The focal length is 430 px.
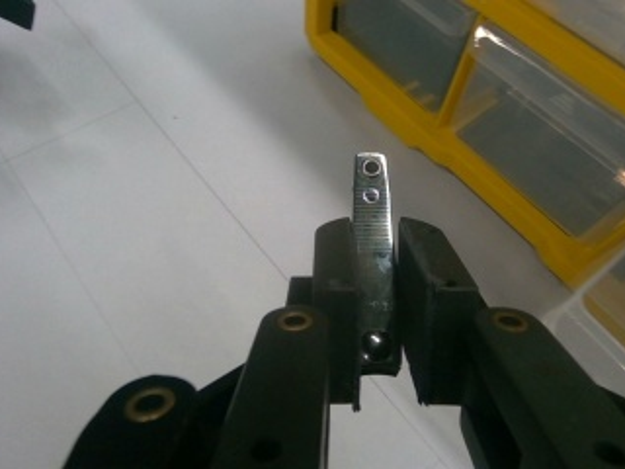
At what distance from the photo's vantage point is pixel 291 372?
0.195ft

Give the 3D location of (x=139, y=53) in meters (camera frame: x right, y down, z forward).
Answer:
(-0.135, -0.142, 0.340)

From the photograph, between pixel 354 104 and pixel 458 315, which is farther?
pixel 354 104

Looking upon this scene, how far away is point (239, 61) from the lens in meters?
0.341

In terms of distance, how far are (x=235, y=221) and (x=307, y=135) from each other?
0.085 m

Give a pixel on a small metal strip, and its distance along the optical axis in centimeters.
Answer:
(374, 229), 9.3 centimeters

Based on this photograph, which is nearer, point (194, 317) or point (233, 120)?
point (194, 317)

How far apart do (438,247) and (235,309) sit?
17.5 centimetres

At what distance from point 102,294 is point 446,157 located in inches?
8.83

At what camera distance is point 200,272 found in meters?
0.253

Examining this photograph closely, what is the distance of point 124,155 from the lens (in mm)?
292

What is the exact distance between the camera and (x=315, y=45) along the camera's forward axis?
1.074 ft

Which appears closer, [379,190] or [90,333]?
[379,190]

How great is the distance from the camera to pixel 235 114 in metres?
0.314

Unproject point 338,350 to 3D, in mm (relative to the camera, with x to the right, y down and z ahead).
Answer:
(5, 21, 77)

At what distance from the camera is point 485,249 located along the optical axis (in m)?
0.263

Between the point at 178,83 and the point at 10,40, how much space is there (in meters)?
0.137

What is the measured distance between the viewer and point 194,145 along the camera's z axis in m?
0.298
